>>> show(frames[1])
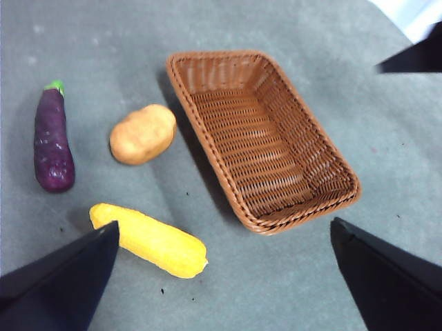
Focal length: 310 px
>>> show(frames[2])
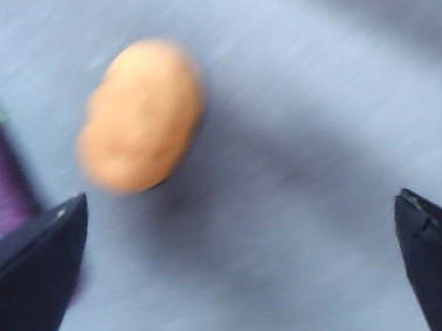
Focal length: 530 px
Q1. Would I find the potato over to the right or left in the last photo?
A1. left

